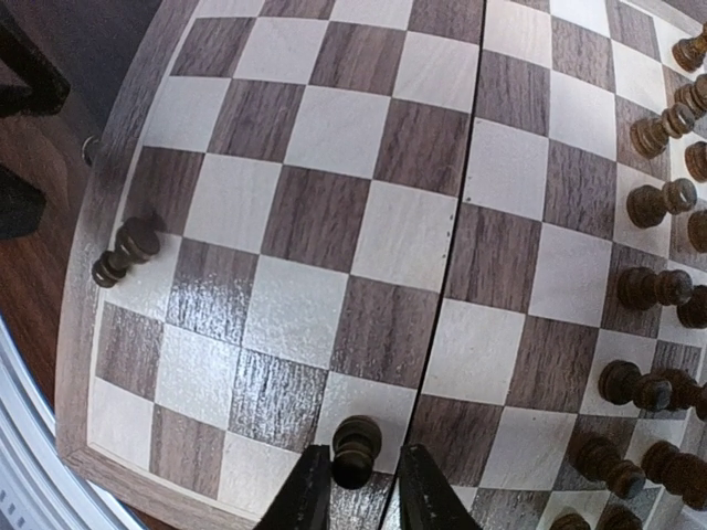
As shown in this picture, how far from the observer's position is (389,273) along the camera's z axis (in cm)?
11.4

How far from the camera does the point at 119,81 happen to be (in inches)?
6.03

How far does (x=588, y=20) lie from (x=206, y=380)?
20.9 centimetres

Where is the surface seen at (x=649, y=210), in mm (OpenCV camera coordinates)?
(100, -18, 102)

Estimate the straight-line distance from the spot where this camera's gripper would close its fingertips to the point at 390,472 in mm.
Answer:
23

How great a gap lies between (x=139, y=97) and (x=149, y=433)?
13.2 centimetres

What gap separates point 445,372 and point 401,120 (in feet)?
0.269

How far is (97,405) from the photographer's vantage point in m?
0.116

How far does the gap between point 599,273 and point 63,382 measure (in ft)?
0.693

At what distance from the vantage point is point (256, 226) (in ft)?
0.386

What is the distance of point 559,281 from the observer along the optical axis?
0.111m

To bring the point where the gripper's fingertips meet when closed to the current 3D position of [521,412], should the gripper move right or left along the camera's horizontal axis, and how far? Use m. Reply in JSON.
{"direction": "right", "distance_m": 0.052}

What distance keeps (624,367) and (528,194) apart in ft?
0.222

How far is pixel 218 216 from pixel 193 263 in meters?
0.018

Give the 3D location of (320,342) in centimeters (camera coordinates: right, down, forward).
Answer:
(-1.2, 2.5, 11.3)

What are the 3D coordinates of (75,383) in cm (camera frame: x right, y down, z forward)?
(-11.6, 5.0, 11.7)

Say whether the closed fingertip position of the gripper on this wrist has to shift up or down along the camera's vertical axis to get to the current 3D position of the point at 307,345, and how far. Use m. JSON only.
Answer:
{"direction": "up", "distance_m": 0.029}

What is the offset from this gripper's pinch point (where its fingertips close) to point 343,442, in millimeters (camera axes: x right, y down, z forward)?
(-6, -3, 6)

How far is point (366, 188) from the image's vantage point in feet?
0.382

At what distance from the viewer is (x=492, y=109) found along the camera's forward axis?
0.381 ft

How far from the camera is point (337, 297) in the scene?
0.375ft

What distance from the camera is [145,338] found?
0.384 feet
